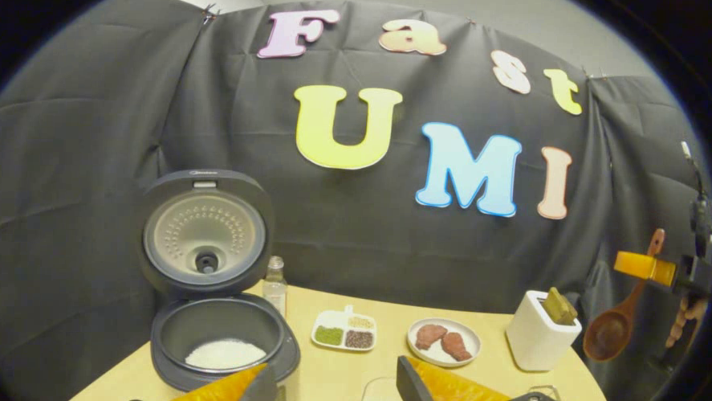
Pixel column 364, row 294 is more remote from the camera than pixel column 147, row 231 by 52.4 centimetres.
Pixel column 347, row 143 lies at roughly 80.6 centimetres from the camera.
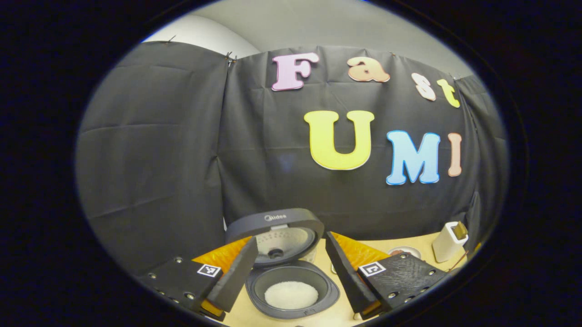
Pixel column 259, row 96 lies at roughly 76.0 centimetres from the camera.
